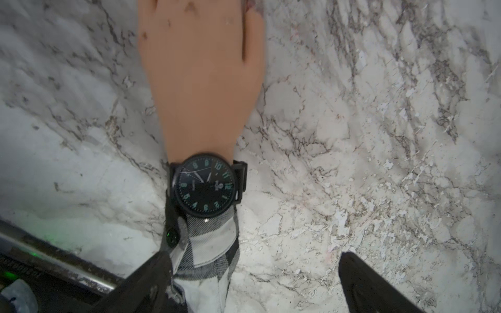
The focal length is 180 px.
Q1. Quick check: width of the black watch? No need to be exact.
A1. approx. 2 inches

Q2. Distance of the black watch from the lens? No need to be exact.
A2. approx. 5 inches

